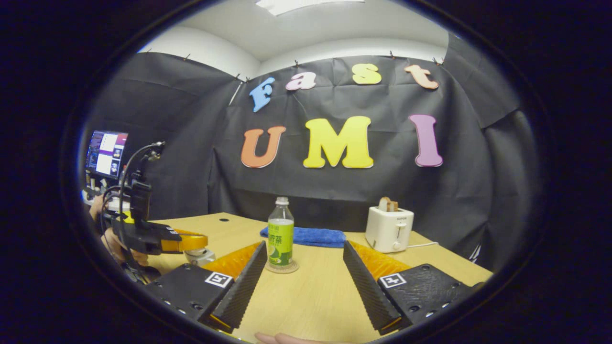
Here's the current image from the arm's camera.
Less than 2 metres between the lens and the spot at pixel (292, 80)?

yes

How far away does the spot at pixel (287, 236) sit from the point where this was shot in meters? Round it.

0.31

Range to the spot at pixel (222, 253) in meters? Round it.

0.35

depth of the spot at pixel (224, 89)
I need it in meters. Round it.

1.09

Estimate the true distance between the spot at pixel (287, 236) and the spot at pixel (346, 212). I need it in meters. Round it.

0.40

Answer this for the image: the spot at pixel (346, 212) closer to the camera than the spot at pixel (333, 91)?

yes

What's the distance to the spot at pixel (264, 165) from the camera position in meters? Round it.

0.87

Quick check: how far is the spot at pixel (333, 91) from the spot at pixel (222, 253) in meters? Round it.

1.05

